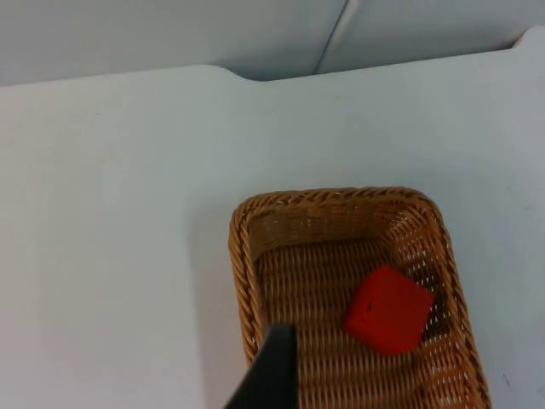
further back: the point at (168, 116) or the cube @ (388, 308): The point at (168, 116).
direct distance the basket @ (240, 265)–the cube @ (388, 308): 12 centimetres.
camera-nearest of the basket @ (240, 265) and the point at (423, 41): The basket @ (240, 265).
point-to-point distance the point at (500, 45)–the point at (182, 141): 46 centimetres.
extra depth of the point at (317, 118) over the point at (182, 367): 12 centimetres.
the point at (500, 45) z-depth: 70 centimetres.
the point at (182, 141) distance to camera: 50 centimetres.
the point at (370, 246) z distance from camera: 49 centimetres.
